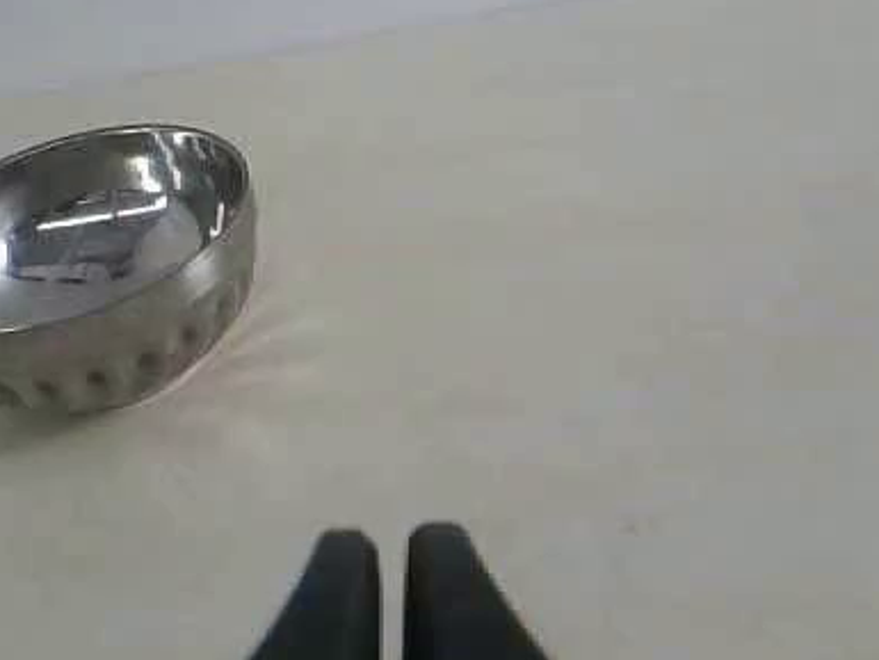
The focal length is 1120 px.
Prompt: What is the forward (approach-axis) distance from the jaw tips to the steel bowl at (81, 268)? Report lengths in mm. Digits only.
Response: 340

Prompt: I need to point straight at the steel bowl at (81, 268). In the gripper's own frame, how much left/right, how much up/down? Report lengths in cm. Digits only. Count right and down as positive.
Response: (-12.4, 7.5)

